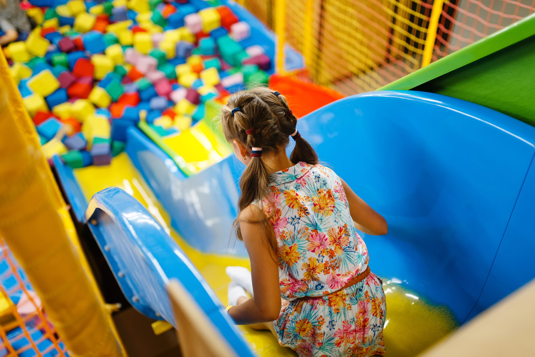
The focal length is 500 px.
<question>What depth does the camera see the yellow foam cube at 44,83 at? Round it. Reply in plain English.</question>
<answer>The depth at the yellow foam cube at 44,83 is 259 centimeters.</answer>
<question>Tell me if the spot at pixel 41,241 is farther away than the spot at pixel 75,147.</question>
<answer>nope</answer>
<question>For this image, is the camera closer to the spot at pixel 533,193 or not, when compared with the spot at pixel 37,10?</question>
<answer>yep</answer>
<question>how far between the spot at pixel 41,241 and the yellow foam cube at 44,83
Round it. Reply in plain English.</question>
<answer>The distance of the spot at pixel 41,241 from the yellow foam cube at 44,83 is about 209 centimeters.</answer>
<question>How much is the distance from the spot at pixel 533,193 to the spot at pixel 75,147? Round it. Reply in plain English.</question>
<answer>The distance separating the spot at pixel 533,193 and the spot at pixel 75,147 is roughly 195 centimeters.</answer>
